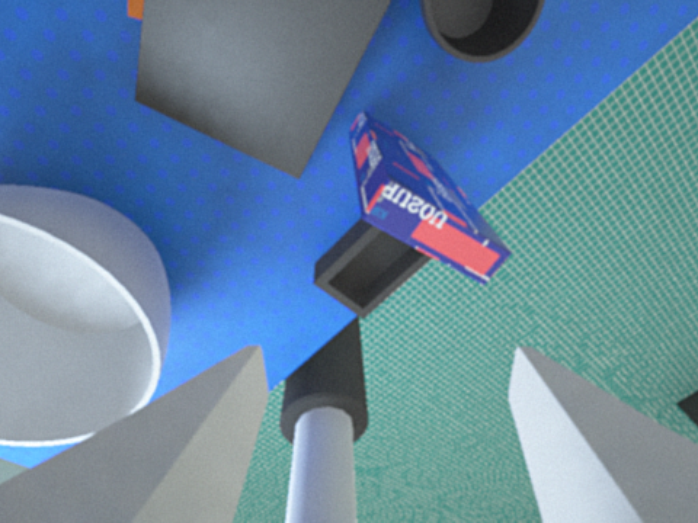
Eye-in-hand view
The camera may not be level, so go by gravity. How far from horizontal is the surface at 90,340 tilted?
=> 62°
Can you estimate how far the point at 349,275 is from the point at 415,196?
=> 19 centimeters
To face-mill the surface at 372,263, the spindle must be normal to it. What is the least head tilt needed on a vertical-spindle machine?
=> 0°
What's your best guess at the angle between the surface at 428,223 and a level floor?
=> 0°
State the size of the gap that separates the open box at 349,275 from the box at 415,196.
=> 2 centimeters
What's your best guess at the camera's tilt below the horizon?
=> 60°
